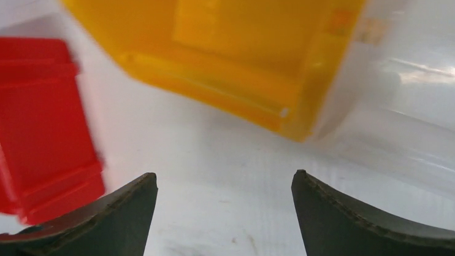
The red bin at pixel 34,166 lies ahead of the gripper tips, along the gripper axis, by 3 cm.
The yellow bin at pixel 243,51 lies ahead of the gripper tips, along the gripper axis, by 7 cm.
Relative to the end effector, the red bin at pixel 34,166 falls on the left.
In the photo, the yellow bin at pixel 243,51 is found to the right of the gripper.
